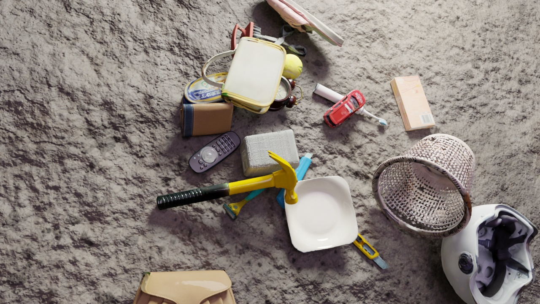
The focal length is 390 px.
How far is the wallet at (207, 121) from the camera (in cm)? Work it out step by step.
Edge pixels: (181, 120), (231, 118)
Real size parallel to the image plane ≈ 11.6 cm
Apparent size = √((231 − 181)² + (120 − 118)²) = 50 px
Distance = focal length × real size / apparent size = 390 × 11.6 / 50 = 90.5 cm
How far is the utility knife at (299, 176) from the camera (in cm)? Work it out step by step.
Edge pixels: (311, 153), (279, 204)
Real size parallel to the image plane ≈ 14.5 cm
Apparent size = √((311 − 279)² + (204 − 153)²) = 60 px
Distance = focal length × real size / apparent size = 390 × 14.5 / 60 = 94.2 cm
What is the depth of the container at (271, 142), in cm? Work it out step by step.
Edge pixels: (241, 157), (297, 149)
Real size parallel to the image plane ≈ 13.2 cm
Apparent size = √((297 − 241)² + (157 − 149)²) = 57 px
Distance = focal length × real size / apparent size = 390 × 13.2 / 57 = 90.3 cm
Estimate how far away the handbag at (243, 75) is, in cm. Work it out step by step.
Edge pixels: (204, 63), (278, 88)
Real size parallel to the image plane ≈ 18.1 cm
Apparent size = √((278 − 204)² + (88 − 63)²) = 78 px
Distance = focal length × real size / apparent size = 390 × 18.1 / 78 = 90.5 cm
